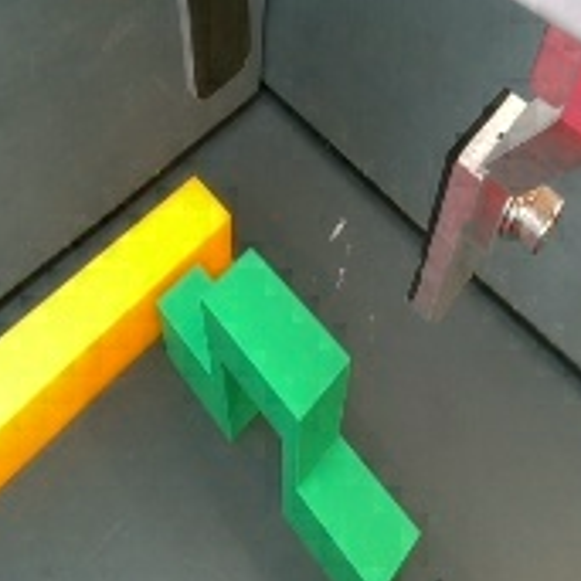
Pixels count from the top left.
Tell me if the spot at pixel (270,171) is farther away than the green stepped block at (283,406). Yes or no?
yes
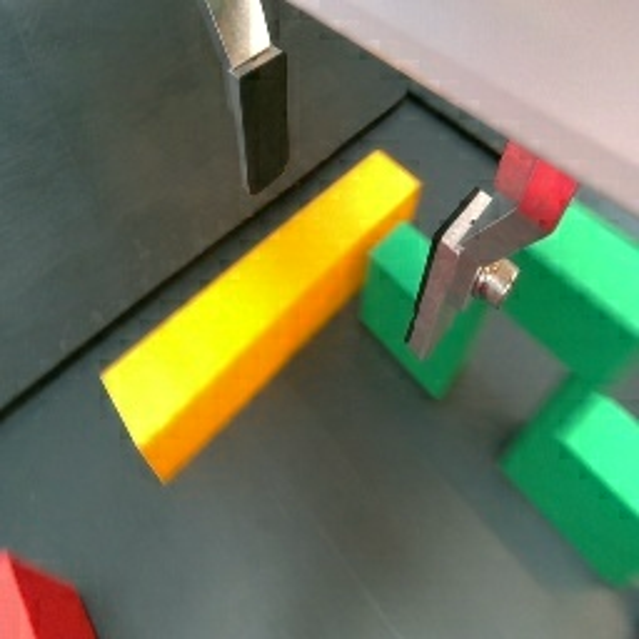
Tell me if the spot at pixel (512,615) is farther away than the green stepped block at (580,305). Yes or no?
yes
